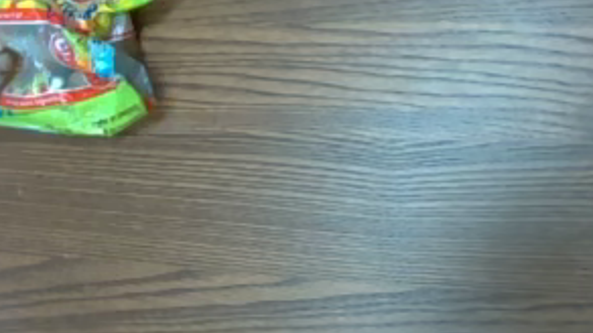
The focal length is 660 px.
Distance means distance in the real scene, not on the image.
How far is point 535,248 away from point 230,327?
0.657 feet

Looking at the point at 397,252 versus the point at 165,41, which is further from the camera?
the point at 165,41

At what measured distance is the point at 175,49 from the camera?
450 mm

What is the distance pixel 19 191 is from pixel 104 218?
0.241 feet

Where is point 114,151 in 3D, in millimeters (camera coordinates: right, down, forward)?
(-127, -11, 464)

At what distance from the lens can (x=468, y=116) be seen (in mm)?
397

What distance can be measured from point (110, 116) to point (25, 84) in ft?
0.219

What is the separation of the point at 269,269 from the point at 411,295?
0.305 ft

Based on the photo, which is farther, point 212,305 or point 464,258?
point 212,305

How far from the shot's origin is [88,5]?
41.9cm

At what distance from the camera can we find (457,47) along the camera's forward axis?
0.398 metres

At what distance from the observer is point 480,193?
396 mm

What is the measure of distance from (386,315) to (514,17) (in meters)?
0.198

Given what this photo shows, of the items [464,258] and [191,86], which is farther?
[191,86]

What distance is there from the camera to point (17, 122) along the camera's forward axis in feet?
1.469

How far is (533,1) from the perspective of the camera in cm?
38.6

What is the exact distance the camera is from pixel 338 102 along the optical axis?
41.9 cm

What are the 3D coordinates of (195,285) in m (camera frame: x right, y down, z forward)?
(-0.067, 0.080, 0.448)

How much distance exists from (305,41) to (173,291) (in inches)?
7.49

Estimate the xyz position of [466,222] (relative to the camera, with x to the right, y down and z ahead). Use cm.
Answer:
(10.2, 3.3, 39.8)

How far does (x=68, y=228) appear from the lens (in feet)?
1.557
